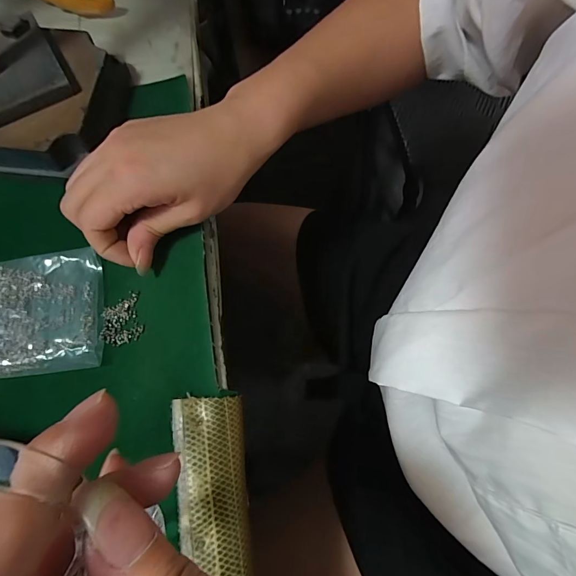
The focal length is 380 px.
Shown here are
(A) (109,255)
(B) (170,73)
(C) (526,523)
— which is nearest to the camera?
(C) (526,523)

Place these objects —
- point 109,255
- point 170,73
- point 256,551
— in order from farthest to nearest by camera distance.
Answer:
point 256,551 → point 170,73 → point 109,255

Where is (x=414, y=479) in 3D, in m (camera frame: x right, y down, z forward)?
(0.086, 0.133, 0.262)

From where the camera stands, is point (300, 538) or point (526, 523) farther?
point (300, 538)

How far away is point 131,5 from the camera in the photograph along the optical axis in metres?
0.330

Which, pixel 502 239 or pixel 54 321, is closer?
pixel 502 239

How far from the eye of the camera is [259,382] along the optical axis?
0.964 metres

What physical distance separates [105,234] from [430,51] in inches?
10.54

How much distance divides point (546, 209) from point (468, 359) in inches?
2.73

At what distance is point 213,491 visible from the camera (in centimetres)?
20.5

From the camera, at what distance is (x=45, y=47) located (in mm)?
255

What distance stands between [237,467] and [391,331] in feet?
0.396

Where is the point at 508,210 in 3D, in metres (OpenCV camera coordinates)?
(0.094, -0.032, 0.171)

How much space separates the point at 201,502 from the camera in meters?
0.201

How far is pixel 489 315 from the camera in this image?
0.173 metres

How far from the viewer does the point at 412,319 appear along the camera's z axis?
0.213 m

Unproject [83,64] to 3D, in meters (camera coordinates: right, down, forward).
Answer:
(-0.145, -0.157, 0.262)

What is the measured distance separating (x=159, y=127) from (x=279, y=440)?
824 millimetres

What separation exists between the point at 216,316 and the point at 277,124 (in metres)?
0.126

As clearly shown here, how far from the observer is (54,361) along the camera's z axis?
0.705ft

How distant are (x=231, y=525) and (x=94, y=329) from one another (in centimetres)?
14.4

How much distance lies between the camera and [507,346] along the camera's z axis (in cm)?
16.2

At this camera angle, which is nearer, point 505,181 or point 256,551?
point 505,181
